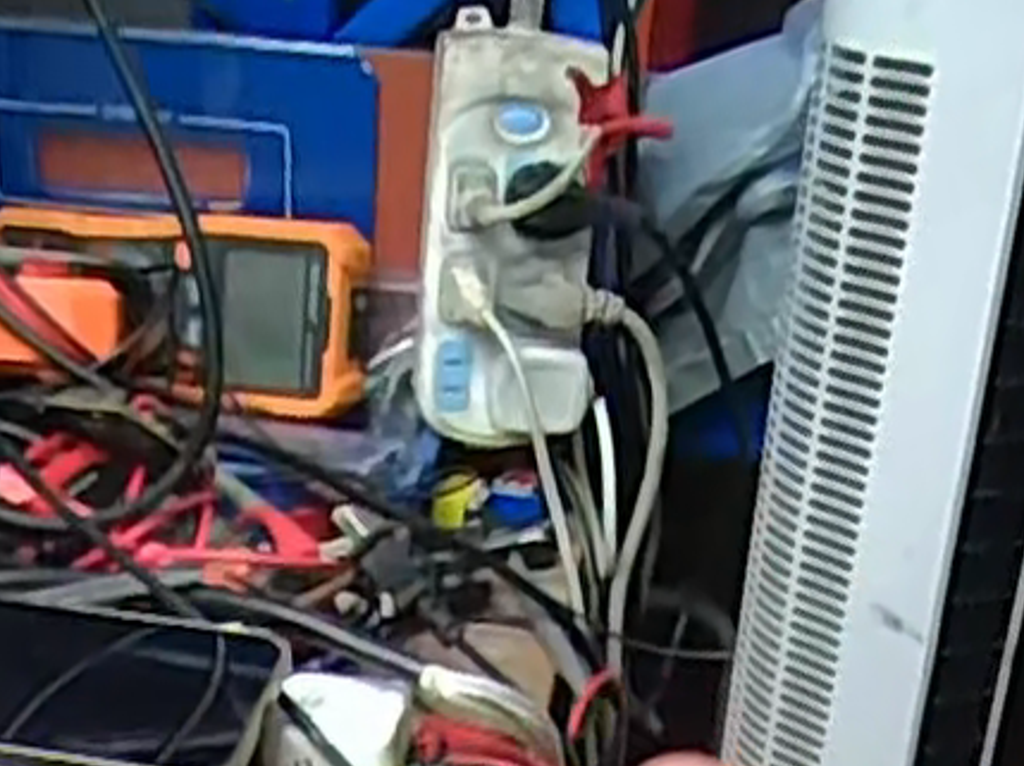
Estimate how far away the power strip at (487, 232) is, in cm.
73.3
